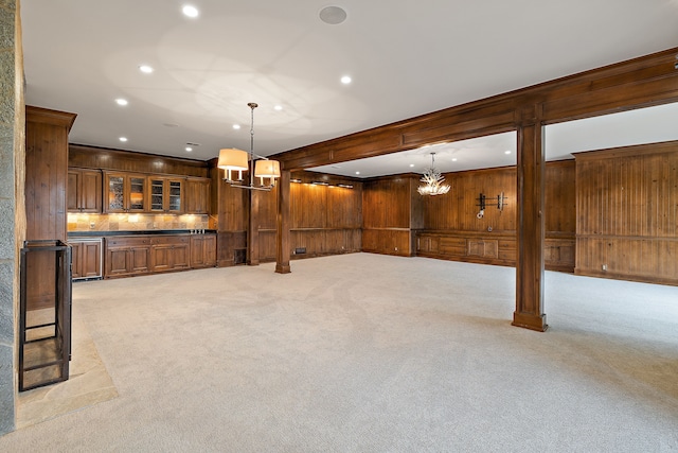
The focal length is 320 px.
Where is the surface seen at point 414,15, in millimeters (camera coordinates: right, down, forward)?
(561, -1561, 2375)

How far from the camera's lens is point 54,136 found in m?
4.63

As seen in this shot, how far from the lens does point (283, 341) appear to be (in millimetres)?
3367

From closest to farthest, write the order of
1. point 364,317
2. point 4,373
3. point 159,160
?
point 4,373, point 364,317, point 159,160

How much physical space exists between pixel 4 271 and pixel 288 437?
1.93 meters

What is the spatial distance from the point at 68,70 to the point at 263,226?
585 centimetres

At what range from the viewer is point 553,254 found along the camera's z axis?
26.6 ft

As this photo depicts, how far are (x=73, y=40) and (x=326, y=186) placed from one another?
27.2 feet

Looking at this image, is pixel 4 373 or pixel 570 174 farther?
pixel 570 174

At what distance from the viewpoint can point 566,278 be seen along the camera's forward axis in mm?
6938

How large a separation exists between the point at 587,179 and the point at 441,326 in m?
5.98

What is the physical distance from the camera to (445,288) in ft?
19.5

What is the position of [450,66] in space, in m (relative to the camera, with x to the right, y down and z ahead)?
(1.10, -1.58, 3.16)

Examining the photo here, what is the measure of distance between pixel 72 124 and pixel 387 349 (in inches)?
230

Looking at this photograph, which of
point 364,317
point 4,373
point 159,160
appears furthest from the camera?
point 159,160

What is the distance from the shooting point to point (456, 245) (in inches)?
392

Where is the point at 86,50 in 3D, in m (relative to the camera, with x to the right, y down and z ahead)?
(-2.30, -1.60, 2.92)

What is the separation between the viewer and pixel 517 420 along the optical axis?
2074mm

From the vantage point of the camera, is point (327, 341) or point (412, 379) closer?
point (412, 379)

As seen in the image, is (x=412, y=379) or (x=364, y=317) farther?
(x=364, y=317)

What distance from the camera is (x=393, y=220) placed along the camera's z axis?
11.1 m

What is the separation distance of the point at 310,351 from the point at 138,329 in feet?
6.90

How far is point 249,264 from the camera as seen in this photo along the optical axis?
28.0 feet
